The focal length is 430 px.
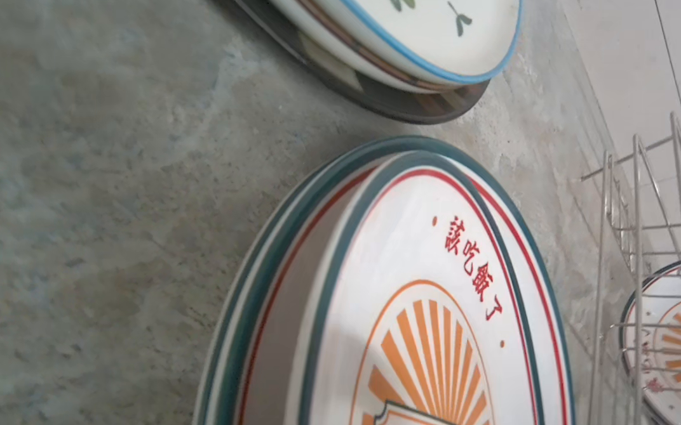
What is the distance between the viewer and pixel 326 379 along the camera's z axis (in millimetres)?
91

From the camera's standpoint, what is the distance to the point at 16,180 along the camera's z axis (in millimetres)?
102

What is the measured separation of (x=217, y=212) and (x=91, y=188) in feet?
0.098

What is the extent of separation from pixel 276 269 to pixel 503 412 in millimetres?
130

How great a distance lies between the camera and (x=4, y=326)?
9.4 centimetres

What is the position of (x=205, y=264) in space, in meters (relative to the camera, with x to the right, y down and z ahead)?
(-0.036, 0.014, 0.123)

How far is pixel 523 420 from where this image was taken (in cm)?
17.7

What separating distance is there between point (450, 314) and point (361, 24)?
9.5cm

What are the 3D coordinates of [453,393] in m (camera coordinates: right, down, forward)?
(0.041, 0.062, 0.145)

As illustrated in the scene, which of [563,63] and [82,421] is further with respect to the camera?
[563,63]

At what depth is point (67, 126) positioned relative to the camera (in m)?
0.111

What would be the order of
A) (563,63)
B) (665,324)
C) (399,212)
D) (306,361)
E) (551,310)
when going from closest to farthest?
1. (306,361)
2. (399,212)
3. (551,310)
4. (665,324)
5. (563,63)

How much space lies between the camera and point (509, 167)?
0.272 meters

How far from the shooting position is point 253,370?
89mm

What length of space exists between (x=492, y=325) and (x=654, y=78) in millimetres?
453

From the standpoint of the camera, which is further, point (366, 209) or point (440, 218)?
point (440, 218)

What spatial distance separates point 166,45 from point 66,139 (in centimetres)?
3.8

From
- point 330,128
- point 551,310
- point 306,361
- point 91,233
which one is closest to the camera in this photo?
point 306,361

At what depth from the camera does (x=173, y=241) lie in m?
0.119

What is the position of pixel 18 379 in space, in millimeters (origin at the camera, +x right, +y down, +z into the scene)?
(-64, 32, 93)

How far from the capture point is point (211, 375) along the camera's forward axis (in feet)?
0.290

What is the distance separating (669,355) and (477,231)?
0.281 m

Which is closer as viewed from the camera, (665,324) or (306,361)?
(306,361)
